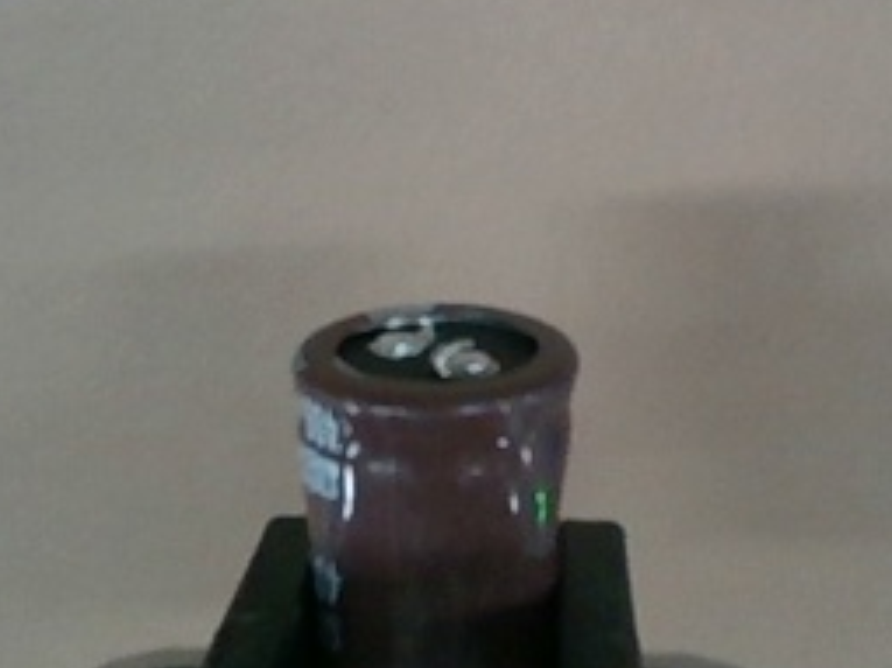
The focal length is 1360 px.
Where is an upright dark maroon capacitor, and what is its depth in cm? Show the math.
Location: (432, 543)
Edges: (323, 622), (547, 622)
Size in the image = 547 - 323 = 224 px
Physical size ≈ 2.3 cm
Depth = focal length * physical size / size in the image = 1360 * 2.3 / 224 = 14.0 cm
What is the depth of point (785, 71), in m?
0.21
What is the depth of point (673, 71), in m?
0.21
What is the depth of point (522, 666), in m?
0.14
